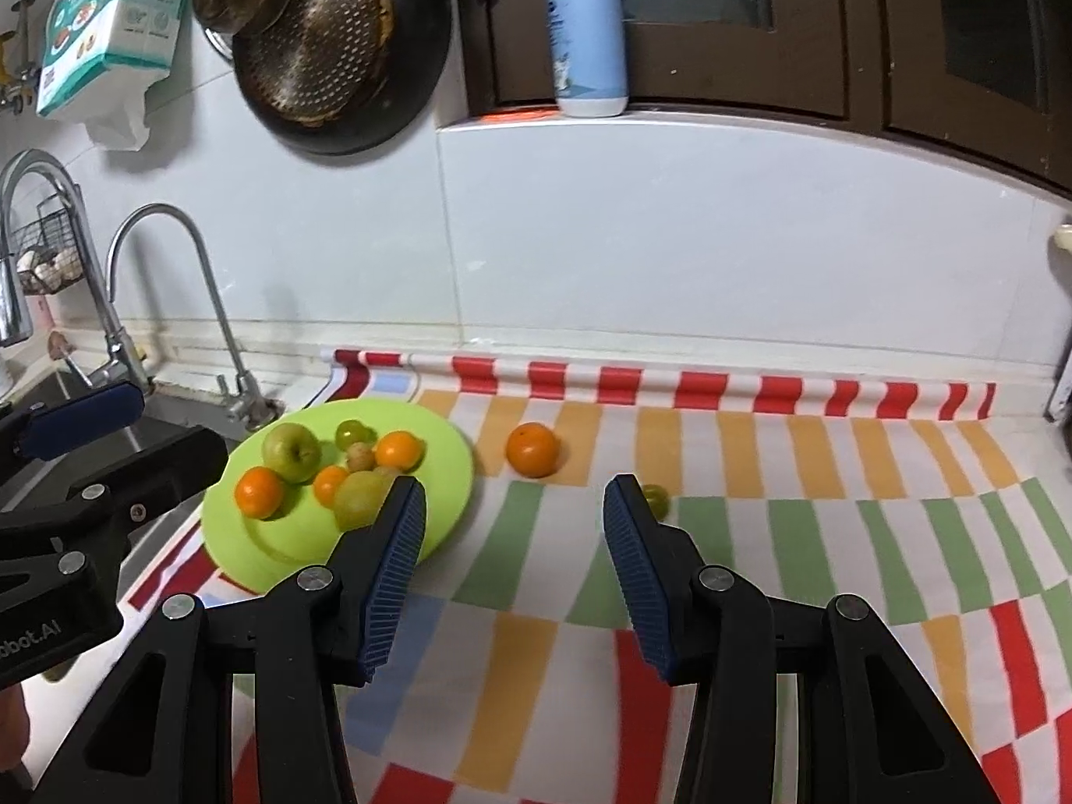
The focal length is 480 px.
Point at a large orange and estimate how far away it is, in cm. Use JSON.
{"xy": [531, 449], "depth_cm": 34.7}
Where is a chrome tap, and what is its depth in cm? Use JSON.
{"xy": [249, 407], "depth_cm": 45.1}
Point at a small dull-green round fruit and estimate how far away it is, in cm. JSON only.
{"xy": [349, 432], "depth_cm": 37.9}
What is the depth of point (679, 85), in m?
0.360
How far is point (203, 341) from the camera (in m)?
0.561
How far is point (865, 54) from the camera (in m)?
0.286
